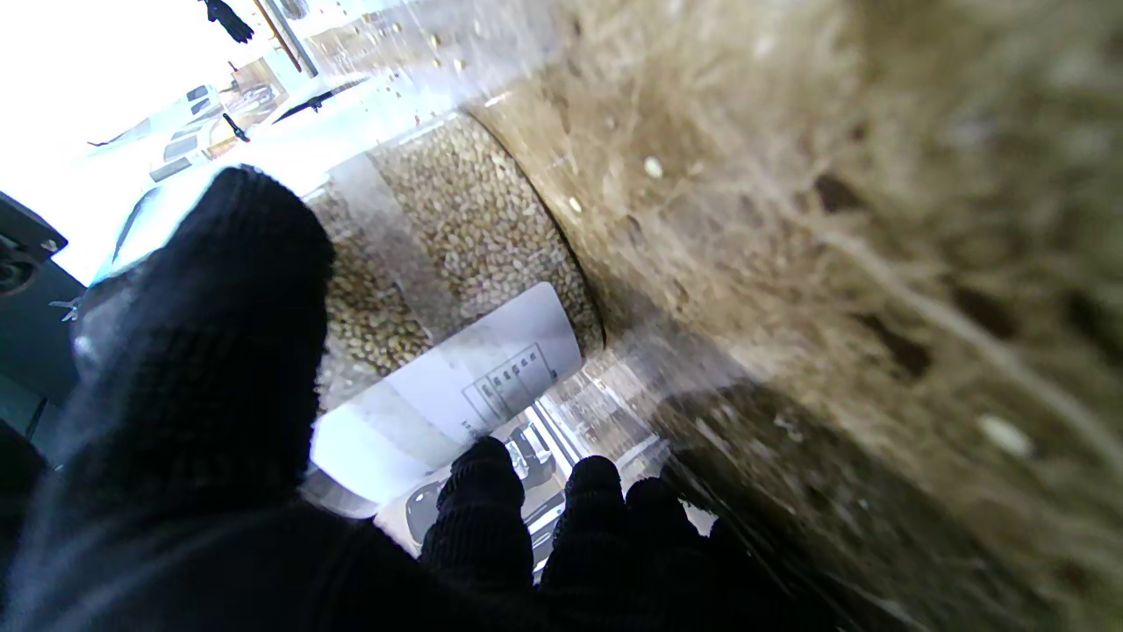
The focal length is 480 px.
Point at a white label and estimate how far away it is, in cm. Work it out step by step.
Location: (404, 428)
Edges: (330, 475), (570, 326)
Apparent size = √((570 − 330)² + (475 − 326)²) = 282 px
True size ≈ 5.9 cm
Depth = focal length × true size ÷ apparent size = 480 × 5.9 ÷ 282 = 10.0 cm
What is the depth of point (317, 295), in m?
0.07
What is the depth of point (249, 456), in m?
0.06
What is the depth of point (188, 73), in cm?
304.2
